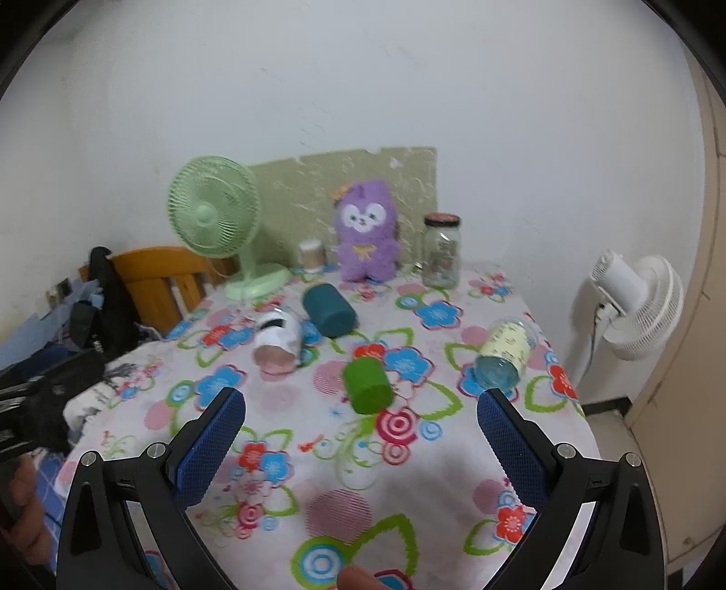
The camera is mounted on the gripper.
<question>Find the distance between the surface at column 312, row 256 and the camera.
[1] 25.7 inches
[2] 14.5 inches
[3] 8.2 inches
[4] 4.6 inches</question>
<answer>[1] 25.7 inches</answer>
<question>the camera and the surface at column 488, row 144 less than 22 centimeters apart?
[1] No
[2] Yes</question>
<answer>[1] No</answer>
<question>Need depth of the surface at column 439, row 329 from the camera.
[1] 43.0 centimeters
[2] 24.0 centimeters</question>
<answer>[1] 43.0 centimeters</answer>
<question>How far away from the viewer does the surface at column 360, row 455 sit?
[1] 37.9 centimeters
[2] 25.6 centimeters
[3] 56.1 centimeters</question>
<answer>[2] 25.6 centimeters</answer>
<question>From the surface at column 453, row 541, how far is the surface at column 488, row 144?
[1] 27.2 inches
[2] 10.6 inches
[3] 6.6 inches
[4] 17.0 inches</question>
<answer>[1] 27.2 inches</answer>
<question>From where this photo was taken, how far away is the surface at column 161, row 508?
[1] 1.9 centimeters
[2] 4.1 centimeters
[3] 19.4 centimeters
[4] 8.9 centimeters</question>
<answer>[2] 4.1 centimeters</answer>
